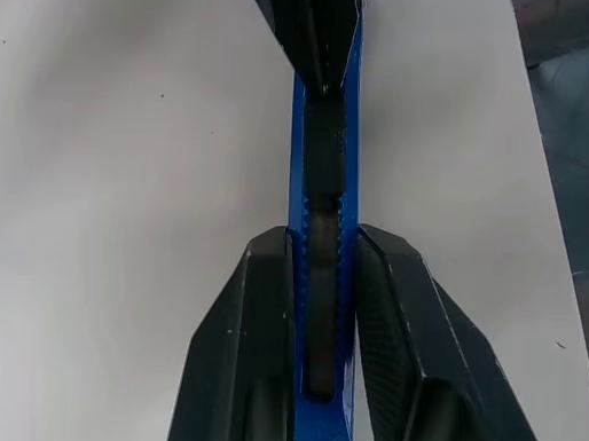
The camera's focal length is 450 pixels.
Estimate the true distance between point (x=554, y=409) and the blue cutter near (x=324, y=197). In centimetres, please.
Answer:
approx. 6.2 centimetres
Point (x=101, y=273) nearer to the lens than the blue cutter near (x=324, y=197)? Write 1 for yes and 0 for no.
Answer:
0
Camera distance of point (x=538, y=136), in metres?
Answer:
approx. 0.101 metres
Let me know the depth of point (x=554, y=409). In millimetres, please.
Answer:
approx. 89 millimetres
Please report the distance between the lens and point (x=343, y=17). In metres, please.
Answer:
approx. 0.085 metres
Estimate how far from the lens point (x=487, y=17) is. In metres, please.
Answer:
approx. 0.107 metres
